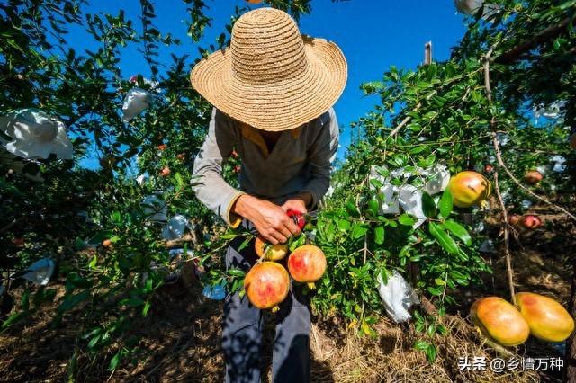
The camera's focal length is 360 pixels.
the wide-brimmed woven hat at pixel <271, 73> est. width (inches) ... 13
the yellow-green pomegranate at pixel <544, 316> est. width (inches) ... 3
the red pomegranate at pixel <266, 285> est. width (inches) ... 4
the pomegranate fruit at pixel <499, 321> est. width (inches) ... 3
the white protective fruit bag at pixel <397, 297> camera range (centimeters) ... 105
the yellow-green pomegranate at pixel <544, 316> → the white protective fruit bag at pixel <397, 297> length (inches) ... 17
